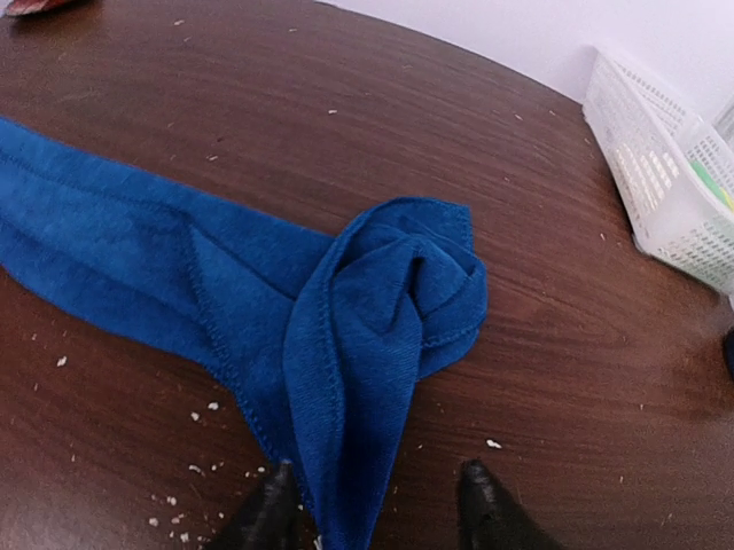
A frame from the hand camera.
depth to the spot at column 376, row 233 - 7.7 in.
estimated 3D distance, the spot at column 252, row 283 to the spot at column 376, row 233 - 2.6 in.
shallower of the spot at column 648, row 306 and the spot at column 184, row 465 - The spot at column 184, row 465.
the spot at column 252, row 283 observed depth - 6.9 in.
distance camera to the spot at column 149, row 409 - 5.9 in.
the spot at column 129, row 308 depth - 6.4 in.
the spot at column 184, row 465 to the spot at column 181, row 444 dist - 0.4 in.
